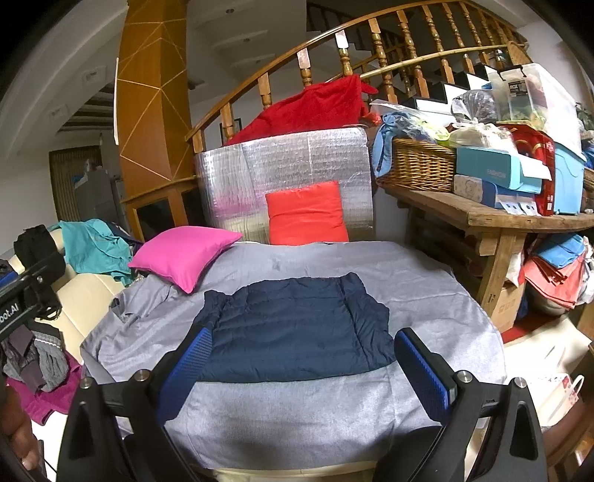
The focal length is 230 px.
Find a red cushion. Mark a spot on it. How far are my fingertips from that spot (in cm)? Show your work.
Where the fingertips would meet: pixel (302, 323), depth ≈ 12.9 cm
Red cushion: pixel (306, 215), depth ≈ 115.9 cm
Forward = object depth − fingertip depth = 115.9 − 12.9 = 103.0 cm
Right of the fingertips ≈ 2.7 cm
Down from the fingertips ≈ -27.0 cm
Distance = √(forward² + right² + down²) = √(103.0² + 2.7² + (-27.0)²) = 106.5 cm
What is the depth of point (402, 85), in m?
2.400
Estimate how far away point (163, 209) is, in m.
1.093
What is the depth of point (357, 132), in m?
1.051
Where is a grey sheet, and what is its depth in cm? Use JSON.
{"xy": [273, 425], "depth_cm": 33.4}
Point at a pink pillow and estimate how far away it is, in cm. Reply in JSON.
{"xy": [178, 253], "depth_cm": 78.8}
